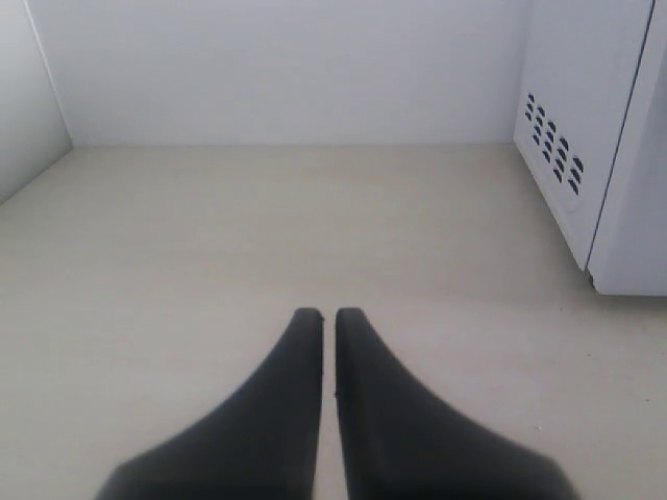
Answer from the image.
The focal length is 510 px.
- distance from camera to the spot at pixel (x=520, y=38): 57.1 centimetres
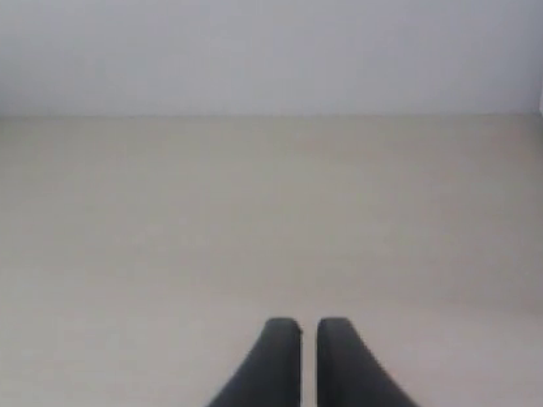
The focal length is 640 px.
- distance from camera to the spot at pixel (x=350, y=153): 59.4 centimetres
